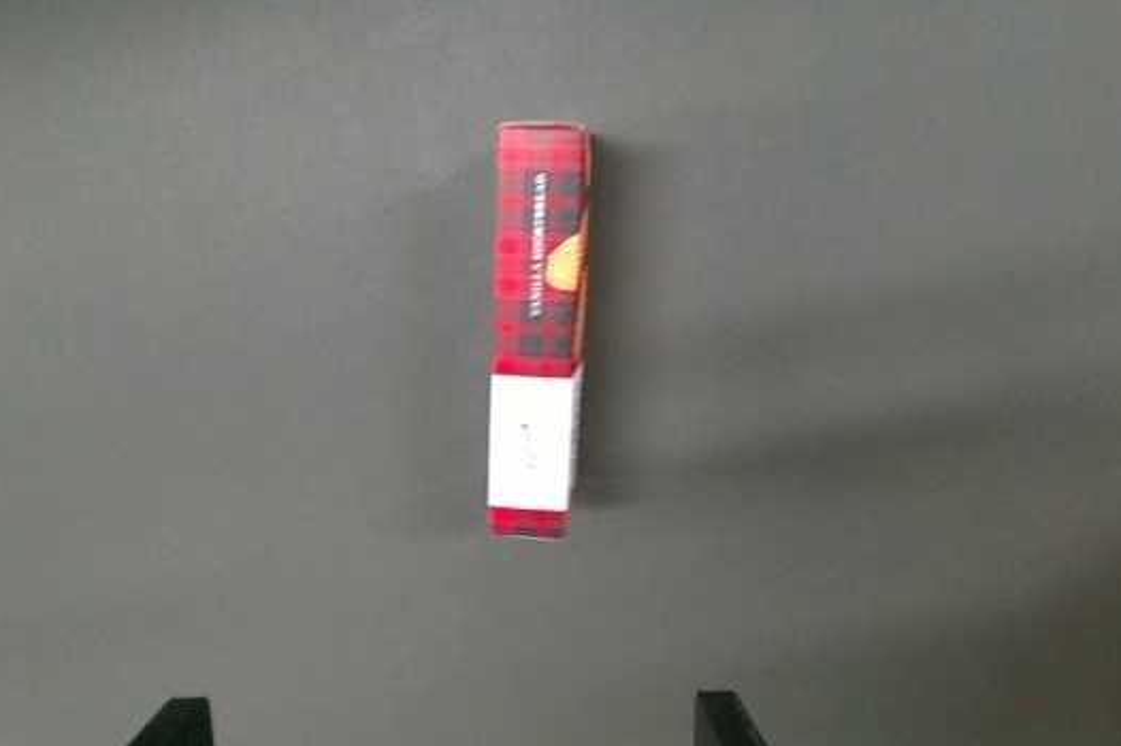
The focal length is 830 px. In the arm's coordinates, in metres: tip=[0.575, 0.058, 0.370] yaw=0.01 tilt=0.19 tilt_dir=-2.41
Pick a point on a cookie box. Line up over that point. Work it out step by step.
Cookie box: at (538, 329)
Spot straight below the gripper: (556, 387)
Error right in the picture ≈ -0.010 m
Error up in the picture ≈ 0.029 m
Picture right, in the arm's axes = (cos(yaw), sin(yaw)) = (cos(0.01), sin(0.01)) = (1.000, 0.010)
Picture up, in the arm's axes = (-sin(yaw), cos(yaw)) = (-0.010, 1.000)
Move = error right · picture right + error up · picture up = -0.010 · (1.000, 0.010) + 0.029 · (-0.010, 1.000) = (-0.010, 0.029) m
Target = tip + move = (0.575, 0.058) + (-0.010, 0.029) = (0.565, 0.087) m
Length of the move = √((-0.010)² + 0.029²) = 0.031 m
Lined up before moving (within 0.02 m)? 0.031 ≥ 0.02, so no
